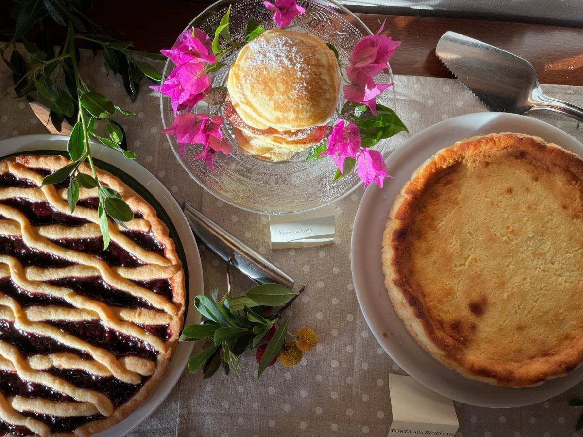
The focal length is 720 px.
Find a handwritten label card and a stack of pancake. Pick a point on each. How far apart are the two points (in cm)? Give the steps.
Handwritten label card: pixel (303, 229), depth ~ 80.4 cm
Stack of pancake: pixel (282, 93), depth ~ 66.0 cm
Gap in the image plane ~ 12.9 cm
Depth gap = 80.4 - 66.0 = 14.4 cm
Total distance = sqrt(gap in the image plane**2 + depth gap**2) = sqrt(12.9**2 + 14.4**2) = 19.3 cm
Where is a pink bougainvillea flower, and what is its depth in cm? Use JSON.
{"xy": [198, 132], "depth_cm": 66.9}
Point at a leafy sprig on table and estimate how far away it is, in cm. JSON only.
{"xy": [239, 328], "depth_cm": 73.9}
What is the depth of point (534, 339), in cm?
76.2
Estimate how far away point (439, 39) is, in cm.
83.8
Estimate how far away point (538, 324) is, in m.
0.76
